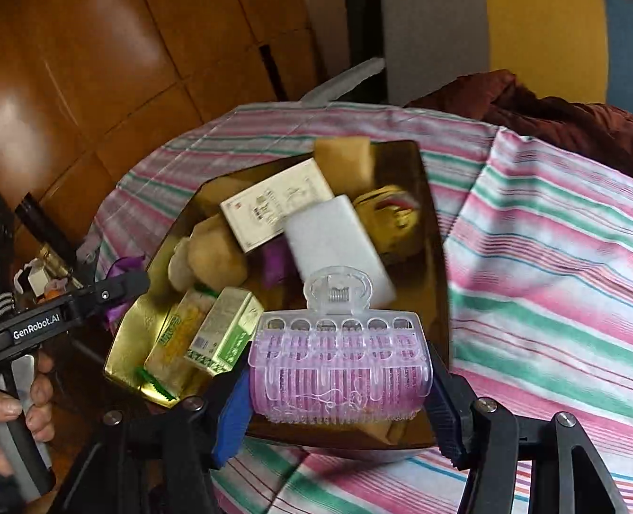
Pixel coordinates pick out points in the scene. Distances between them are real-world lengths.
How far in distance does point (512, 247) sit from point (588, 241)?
0.094m

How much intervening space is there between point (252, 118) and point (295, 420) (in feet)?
2.348

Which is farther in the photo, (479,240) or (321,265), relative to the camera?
(479,240)

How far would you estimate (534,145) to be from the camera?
0.308 meters

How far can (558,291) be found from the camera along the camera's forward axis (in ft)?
0.579

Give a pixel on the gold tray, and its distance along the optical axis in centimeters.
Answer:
[427, 222], 21.0 centimeters

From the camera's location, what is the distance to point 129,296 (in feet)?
0.569

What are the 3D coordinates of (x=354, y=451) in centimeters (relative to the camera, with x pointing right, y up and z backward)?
(1.8, -9.9, -12.4)

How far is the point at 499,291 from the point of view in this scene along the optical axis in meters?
0.197

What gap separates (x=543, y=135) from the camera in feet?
1.130

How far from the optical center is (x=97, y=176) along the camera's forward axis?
0.695 m

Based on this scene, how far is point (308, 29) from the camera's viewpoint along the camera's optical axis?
3.698 feet

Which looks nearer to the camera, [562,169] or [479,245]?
[479,245]

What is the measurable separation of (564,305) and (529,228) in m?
0.086

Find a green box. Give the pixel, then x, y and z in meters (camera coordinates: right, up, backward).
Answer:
(226, 331), at (-0.067, -0.054, -0.204)

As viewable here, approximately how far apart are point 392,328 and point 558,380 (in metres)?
0.151

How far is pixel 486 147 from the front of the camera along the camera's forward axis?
1.049ft

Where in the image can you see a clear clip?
[339,355]

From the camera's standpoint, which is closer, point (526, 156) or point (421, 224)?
point (421, 224)

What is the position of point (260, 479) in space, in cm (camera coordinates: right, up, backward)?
(-4.2, -15.2, -15.6)
